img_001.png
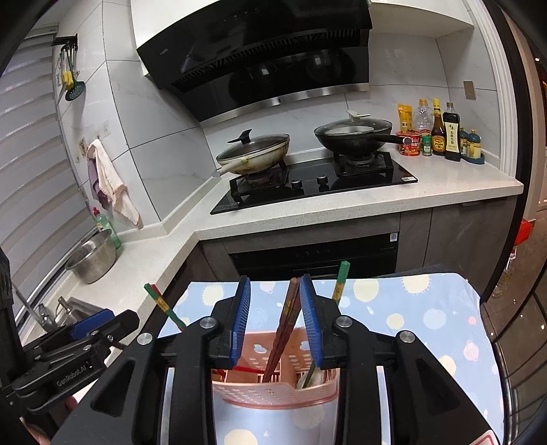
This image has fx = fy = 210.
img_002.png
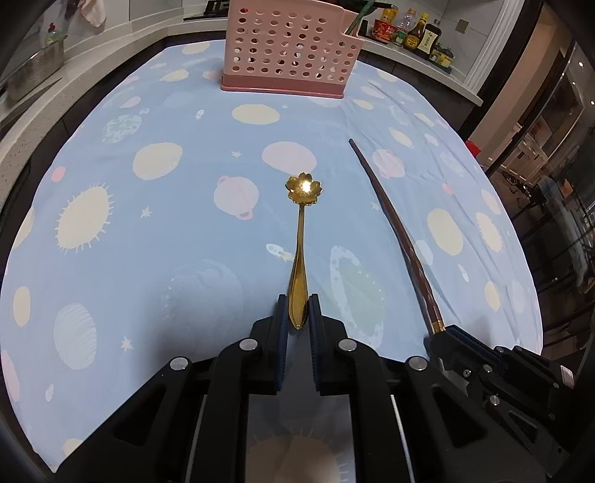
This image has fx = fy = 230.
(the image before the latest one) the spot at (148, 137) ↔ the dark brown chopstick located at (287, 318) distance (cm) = 83.0
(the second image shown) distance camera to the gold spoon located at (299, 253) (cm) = 15.2
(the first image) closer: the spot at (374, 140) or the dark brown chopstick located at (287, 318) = dark brown chopstick located at (287, 318)
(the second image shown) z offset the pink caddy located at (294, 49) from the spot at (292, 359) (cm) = 9.5
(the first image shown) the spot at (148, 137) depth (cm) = 67.0
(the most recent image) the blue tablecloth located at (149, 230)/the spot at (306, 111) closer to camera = blue tablecloth located at (149, 230)
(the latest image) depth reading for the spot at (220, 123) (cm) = 20.5
